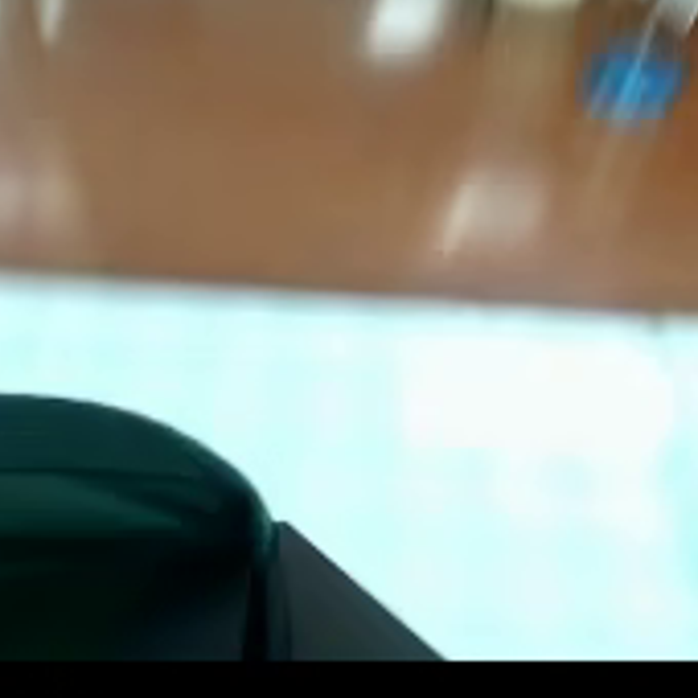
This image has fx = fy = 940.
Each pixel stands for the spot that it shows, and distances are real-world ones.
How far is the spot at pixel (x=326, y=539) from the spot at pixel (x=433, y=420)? About 0.146 meters, straight-line.
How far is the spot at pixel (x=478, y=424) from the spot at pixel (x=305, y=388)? About 0.147 meters, straight-line.
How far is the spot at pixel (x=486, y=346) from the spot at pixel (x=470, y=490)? About 0.153 meters, straight-line.
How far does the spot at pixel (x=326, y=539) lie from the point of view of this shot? I'd say 0.715 meters.
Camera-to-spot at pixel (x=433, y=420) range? It's 0.796 meters away.
